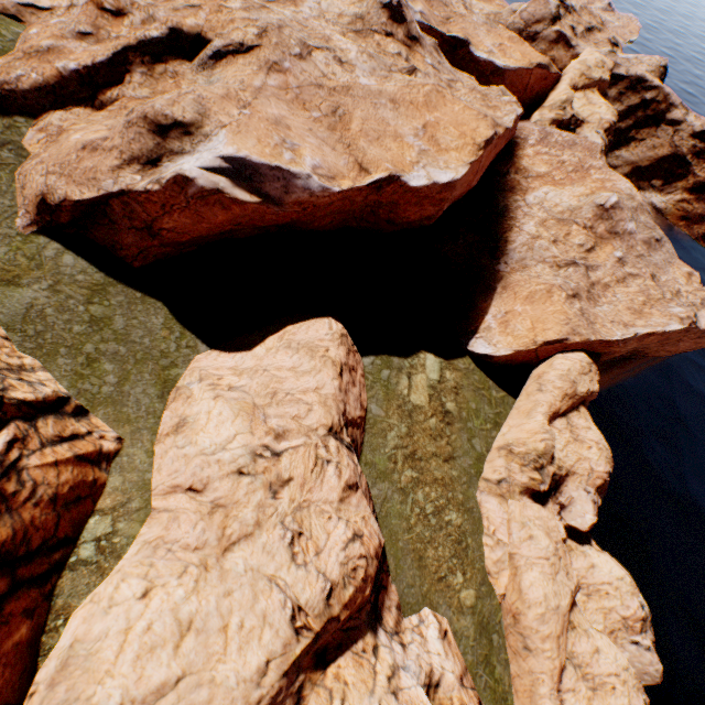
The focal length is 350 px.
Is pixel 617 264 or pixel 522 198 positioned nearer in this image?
pixel 617 264

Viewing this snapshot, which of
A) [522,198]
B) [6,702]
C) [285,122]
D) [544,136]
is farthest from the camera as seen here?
[544,136]

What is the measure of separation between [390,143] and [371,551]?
23.1 meters

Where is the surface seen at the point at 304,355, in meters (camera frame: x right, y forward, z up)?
(-2.48, 18.22, -0.14)

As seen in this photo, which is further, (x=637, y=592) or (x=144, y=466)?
(x=637, y=592)

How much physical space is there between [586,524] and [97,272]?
3133 centimetres

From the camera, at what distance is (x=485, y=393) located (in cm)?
2644

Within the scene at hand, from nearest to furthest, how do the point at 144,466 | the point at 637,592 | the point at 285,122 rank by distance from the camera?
the point at 144,466, the point at 285,122, the point at 637,592

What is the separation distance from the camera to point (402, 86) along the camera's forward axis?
997 inches

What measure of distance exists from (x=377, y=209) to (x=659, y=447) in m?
31.1

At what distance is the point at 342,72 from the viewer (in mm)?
24438

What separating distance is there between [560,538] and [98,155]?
3126cm

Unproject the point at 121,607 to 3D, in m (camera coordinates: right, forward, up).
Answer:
(-7.02, 10.72, -7.75)

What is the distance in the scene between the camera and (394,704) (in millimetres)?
12578

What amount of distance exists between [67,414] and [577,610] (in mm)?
26920

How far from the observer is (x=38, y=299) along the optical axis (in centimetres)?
1513

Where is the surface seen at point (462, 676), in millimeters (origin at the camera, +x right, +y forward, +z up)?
(4919, 15820, -14560)

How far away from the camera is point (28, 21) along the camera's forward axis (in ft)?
64.5

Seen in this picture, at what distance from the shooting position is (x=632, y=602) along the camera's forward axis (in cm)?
2122

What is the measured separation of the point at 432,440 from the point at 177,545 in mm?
14937

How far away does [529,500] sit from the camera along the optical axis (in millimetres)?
21609

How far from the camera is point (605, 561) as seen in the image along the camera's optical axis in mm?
22422

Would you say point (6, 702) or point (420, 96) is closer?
point (6, 702)
